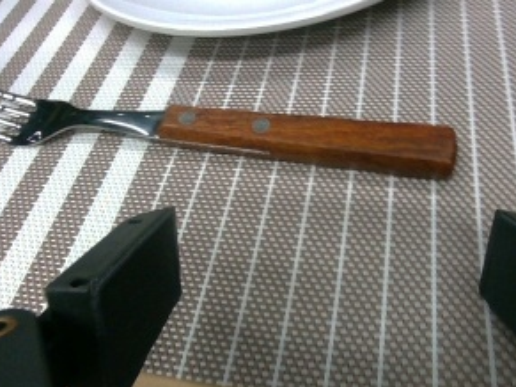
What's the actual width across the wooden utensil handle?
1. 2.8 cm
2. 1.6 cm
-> 2
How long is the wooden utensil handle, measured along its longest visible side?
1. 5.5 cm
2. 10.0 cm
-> 2
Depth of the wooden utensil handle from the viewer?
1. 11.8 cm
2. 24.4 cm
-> 1
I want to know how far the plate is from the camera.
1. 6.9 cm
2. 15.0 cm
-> 2
